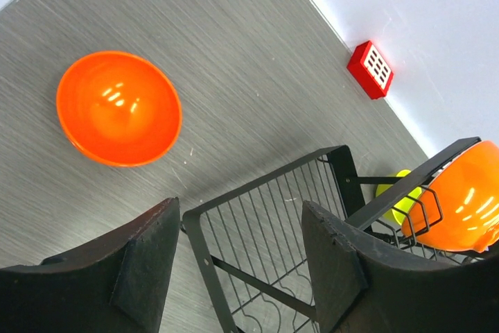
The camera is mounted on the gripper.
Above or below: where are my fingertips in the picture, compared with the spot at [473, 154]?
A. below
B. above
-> A.
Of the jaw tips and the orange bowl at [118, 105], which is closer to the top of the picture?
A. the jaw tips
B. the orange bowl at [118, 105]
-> B.
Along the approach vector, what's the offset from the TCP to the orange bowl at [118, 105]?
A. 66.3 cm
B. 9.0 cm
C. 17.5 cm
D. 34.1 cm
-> C.
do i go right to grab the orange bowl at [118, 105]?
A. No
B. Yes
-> A.
